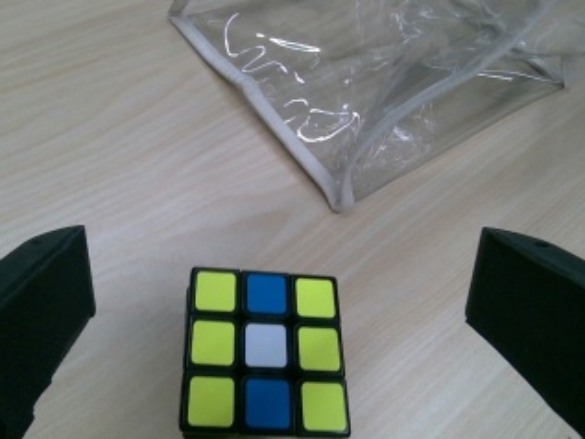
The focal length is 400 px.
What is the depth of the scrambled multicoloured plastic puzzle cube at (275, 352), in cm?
13.8
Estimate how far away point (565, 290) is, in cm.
6.8
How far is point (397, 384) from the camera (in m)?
0.194
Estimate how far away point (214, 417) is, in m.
0.126
